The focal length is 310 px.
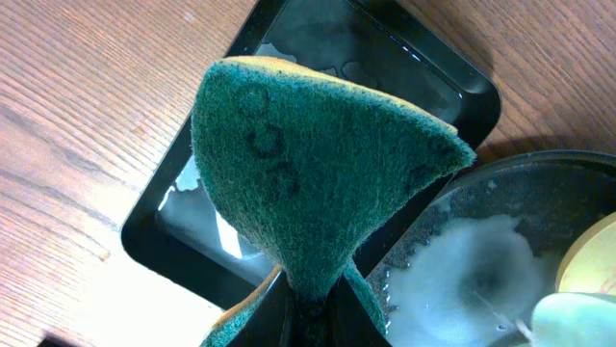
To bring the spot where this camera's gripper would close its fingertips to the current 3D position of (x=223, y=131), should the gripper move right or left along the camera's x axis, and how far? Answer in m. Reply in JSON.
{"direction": "left", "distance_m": 0.019}

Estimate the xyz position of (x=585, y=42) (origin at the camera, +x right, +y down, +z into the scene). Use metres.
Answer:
(0.225, -0.108, 0.254)

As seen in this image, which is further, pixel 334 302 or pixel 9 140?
pixel 9 140

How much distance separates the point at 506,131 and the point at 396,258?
0.495 ft

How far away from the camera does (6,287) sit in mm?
296

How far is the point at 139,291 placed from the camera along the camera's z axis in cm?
30.2

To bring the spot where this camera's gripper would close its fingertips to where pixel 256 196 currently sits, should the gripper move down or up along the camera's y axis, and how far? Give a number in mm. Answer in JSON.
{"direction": "up", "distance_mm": 29}

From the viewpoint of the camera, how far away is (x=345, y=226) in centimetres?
7.3

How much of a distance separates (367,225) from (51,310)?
1.227ft

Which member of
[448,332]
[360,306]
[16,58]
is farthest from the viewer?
[448,332]

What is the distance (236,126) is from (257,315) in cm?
4.1

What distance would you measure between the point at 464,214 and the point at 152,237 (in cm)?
28.0

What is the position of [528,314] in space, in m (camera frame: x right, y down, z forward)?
(0.225, 0.145, 0.319)

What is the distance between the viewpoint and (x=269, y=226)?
7.6 centimetres

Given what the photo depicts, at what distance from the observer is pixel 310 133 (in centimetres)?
6.8

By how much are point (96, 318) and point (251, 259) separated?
171 millimetres

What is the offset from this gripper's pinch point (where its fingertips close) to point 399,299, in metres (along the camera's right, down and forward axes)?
(0.089, 0.090, 0.214)

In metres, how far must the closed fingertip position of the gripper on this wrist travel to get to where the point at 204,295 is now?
0.20

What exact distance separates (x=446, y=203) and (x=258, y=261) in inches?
7.15

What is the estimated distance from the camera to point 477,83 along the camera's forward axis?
0.758ft

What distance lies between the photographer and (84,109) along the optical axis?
0.833 ft

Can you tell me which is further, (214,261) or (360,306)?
(214,261)

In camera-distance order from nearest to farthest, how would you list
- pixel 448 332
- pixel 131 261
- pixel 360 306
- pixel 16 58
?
1. pixel 360 306
2. pixel 16 58
3. pixel 131 261
4. pixel 448 332

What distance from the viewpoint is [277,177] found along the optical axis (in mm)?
71

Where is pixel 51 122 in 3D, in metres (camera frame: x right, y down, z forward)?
(-0.215, -0.042, 0.256)

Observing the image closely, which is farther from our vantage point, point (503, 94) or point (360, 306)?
point (503, 94)

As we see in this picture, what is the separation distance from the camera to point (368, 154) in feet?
0.23
